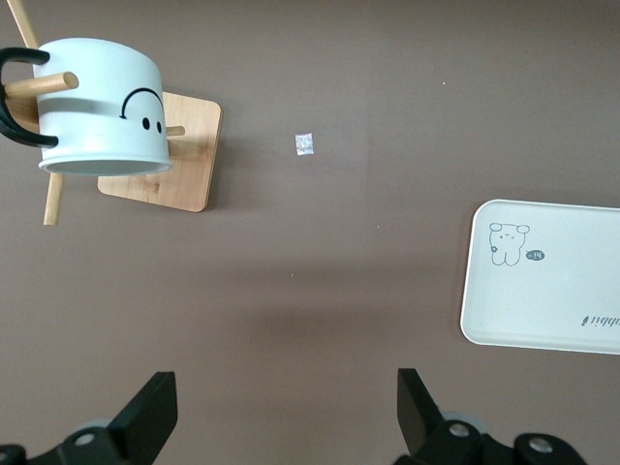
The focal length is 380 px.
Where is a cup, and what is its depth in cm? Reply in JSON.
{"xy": [100, 106], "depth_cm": 26.6}
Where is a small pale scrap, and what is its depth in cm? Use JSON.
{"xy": [304, 143], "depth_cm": 54.9}
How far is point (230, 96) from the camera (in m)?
0.54
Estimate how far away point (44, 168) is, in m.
0.28
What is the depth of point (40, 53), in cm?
25.4
